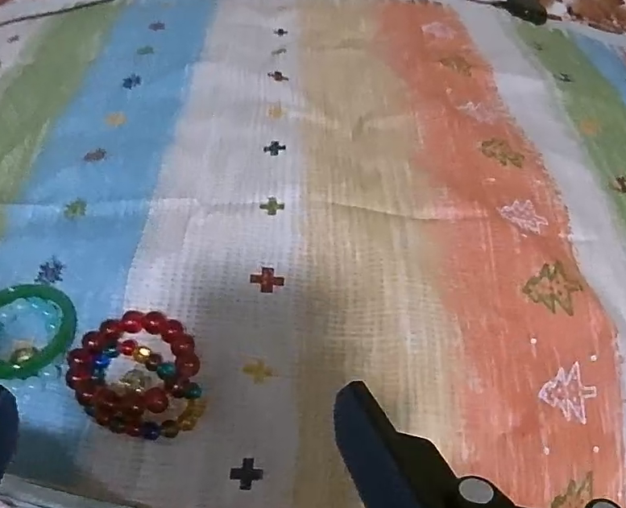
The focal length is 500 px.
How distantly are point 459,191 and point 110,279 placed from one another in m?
0.25

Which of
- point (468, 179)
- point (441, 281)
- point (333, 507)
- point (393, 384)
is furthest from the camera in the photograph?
point (468, 179)

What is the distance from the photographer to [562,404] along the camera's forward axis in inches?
10.05

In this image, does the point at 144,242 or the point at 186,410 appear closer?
the point at 186,410

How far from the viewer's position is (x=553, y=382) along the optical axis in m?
0.26

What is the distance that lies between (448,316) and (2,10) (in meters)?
0.71

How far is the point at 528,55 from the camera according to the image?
516mm

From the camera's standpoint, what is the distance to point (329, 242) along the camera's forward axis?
310 mm

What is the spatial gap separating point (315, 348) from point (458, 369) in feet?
0.27

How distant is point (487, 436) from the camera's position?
9.51 inches

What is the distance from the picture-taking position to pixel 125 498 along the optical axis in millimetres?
206

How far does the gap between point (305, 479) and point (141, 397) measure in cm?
9.1

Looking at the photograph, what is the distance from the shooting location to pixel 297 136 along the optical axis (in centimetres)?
37.8

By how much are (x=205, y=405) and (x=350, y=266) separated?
0.389 ft

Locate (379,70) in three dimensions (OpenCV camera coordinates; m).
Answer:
(0.071, -0.175, 0.456)

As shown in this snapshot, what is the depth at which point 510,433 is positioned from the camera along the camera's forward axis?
243 mm

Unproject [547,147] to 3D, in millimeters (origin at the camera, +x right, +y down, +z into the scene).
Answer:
(215, -93, 404)

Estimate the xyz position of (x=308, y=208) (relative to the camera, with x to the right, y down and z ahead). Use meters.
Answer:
(-0.002, -0.030, 0.328)

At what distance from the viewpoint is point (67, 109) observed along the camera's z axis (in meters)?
0.40

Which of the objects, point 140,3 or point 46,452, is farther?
point 140,3

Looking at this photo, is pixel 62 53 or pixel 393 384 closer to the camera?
pixel 393 384

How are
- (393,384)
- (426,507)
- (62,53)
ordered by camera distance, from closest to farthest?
(426,507), (393,384), (62,53)

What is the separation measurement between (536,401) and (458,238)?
0.383ft
